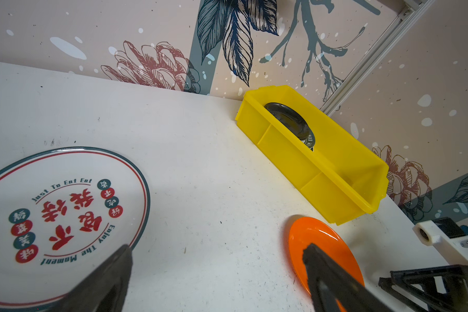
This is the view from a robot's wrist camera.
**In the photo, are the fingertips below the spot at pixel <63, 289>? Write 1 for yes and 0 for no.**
0.

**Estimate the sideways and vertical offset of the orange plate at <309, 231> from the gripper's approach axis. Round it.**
Right: 8 inches and down: 8 inches.

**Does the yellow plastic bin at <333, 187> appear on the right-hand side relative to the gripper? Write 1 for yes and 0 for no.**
1

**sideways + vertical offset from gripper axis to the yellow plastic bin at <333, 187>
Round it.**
Right: 10 inches and down: 5 inches.

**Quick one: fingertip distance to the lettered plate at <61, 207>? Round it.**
Roughly 10 inches.

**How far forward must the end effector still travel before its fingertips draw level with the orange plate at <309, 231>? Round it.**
Roughly 7 inches.

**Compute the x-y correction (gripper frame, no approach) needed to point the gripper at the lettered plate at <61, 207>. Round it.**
Left: 8 inches and down: 3 inches.

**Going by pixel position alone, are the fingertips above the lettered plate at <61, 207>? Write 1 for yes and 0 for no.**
0.

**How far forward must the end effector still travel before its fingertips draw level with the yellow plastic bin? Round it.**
Roughly 9 inches.

